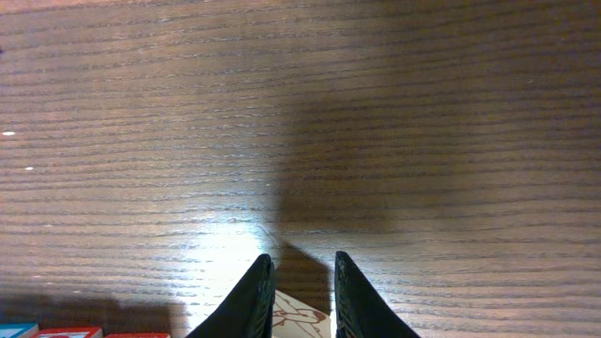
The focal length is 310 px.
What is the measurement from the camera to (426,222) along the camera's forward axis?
11.9 centimetres

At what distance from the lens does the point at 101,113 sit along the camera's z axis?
5.05 inches

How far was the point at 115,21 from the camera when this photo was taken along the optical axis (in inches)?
4.95

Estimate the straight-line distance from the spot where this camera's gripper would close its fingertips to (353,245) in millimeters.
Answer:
35

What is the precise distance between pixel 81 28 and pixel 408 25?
13.4 centimetres

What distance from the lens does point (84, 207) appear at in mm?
131

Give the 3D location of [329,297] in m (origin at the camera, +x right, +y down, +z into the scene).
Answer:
(0.013, 0.053, 0.124)

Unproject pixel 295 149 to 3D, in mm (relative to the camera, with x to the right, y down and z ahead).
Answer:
(-1, -7, 122)

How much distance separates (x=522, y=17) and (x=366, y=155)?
7.6cm

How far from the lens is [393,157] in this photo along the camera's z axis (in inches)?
4.66

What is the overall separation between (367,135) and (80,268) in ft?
0.447

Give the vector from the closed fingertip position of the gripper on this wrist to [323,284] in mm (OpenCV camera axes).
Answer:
(11, 12, 29)

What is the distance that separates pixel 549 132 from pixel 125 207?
17.2cm

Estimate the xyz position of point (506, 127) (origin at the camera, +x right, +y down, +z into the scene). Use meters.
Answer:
(0.079, -0.015, 0.114)

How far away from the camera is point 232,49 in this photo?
12.2 cm

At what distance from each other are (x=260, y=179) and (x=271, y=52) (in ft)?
0.167

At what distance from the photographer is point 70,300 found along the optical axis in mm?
134

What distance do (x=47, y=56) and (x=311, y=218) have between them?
13.2cm

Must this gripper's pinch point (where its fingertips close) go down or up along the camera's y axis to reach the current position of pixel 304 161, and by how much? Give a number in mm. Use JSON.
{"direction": "up", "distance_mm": 37}

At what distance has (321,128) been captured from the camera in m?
0.120

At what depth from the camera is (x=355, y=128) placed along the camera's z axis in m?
0.119

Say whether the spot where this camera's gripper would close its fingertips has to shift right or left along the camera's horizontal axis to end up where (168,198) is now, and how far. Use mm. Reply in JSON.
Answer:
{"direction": "left", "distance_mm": 54}
